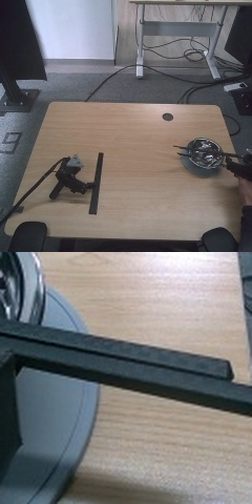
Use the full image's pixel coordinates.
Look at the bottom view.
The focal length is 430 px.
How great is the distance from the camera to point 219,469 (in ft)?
0.49

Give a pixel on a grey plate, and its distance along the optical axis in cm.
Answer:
[56, 408], 16.0 cm

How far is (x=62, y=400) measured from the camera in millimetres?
162

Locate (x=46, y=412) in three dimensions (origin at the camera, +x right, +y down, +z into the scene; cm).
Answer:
(-2.9, 1.2, 15.9)

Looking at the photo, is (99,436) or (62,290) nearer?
(99,436)

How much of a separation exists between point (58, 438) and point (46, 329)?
2.48 inches

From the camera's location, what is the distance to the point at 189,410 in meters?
0.16

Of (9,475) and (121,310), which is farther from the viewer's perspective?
(121,310)

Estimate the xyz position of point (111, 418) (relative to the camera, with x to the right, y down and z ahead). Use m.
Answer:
(-0.005, 0.015, 0.163)

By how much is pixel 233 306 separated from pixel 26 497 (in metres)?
0.12

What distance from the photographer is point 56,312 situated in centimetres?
19.2

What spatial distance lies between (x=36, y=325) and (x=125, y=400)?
0.07m

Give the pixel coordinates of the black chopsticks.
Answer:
(54, 349)

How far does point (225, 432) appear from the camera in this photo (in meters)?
0.16

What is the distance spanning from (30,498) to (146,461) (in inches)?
1.59

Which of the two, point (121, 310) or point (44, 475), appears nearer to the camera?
point (44, 475)

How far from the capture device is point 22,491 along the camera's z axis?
0.468 feet

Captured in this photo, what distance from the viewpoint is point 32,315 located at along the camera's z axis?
12.4cm

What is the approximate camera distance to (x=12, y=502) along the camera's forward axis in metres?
0.14
